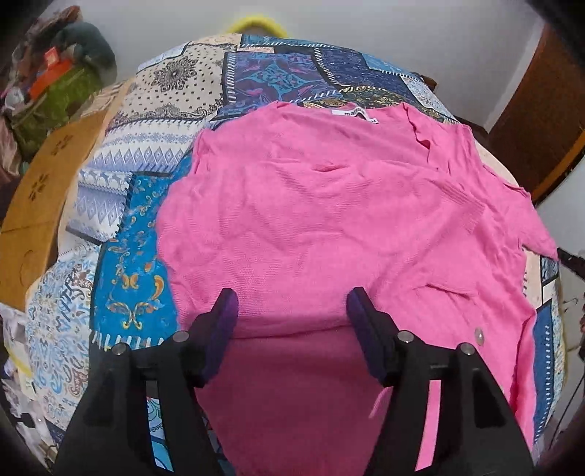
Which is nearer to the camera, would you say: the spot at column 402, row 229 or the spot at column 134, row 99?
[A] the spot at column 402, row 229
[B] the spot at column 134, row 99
A
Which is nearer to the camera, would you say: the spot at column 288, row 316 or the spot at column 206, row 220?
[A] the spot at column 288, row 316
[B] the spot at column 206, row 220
A
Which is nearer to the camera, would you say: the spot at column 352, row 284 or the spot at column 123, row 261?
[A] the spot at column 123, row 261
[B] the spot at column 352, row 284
B
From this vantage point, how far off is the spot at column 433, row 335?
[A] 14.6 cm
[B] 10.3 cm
B
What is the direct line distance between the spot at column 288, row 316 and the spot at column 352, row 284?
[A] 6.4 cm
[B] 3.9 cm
B
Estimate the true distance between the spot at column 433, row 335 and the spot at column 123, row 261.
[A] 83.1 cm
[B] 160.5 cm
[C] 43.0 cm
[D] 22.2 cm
D
